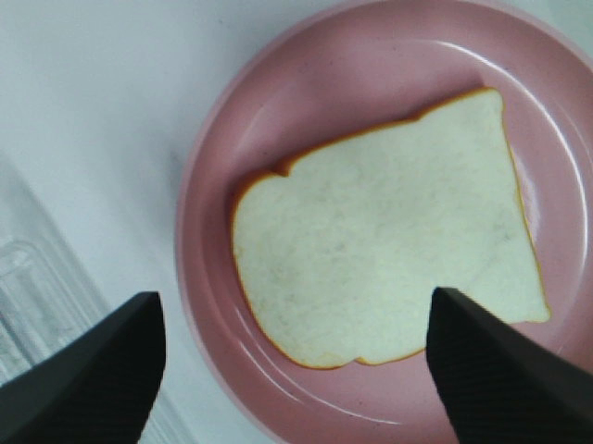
[request] Lateral offset, tool tip to the pink plate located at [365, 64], in cm? Answer in a sentence.
[reply] The arm's lateral step to align the jaws with the pink plate is 3.3 centimeters right.
[request] How far forward along the approach axis does the pink plate sit relative to the gripper's fingertips, in cm? Answer in a sentence.
[reply] Projected onto the approach axis, the distance from the fingertips to the pink plate comes to 11.0 centimeters.
[request] Vertically, in the gripper's view, how far is the pink plate from the jaws' center line, in cm? Answer in a sentence.
[reply] Looking through the wrist camera, the vertical separation between the gripper's forward line and the pink plate is 5.7 centimeters up.
